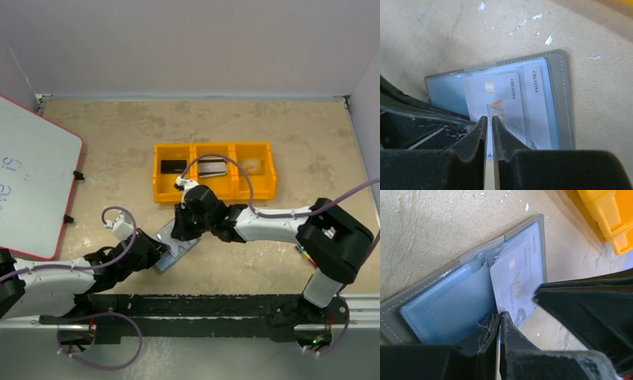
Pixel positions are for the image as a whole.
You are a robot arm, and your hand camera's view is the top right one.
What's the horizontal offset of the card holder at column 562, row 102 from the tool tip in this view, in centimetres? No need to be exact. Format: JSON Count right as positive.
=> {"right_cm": 6}
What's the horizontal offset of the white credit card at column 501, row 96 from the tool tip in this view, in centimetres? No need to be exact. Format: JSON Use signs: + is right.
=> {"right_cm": 1}
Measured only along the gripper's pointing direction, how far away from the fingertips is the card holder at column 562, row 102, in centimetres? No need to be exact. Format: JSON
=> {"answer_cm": 1}
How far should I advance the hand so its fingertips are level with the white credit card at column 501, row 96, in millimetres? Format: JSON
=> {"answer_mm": 23}
